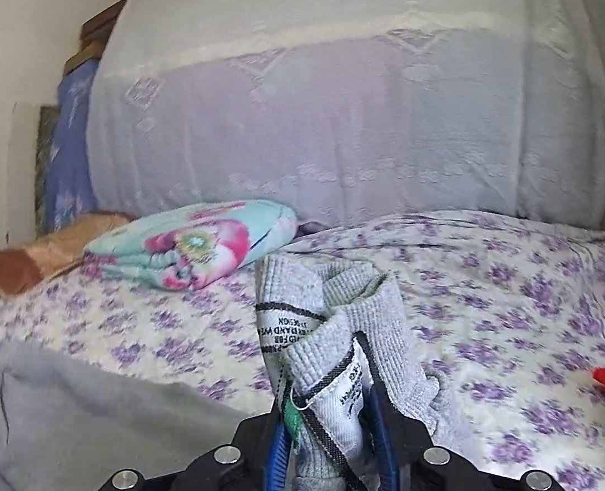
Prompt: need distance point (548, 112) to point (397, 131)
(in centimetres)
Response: Looks like 39.0 cm.

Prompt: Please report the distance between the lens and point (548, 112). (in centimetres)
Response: About 62.4 cm from the camera.

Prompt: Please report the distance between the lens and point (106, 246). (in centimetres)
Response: I'd estimate 75.0 cm.

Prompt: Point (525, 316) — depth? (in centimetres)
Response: Roughly 51.0 cm from the viewpoint.

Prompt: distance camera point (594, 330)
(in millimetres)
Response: Somewhere near 430 mm.

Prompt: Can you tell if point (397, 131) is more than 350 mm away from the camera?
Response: yes

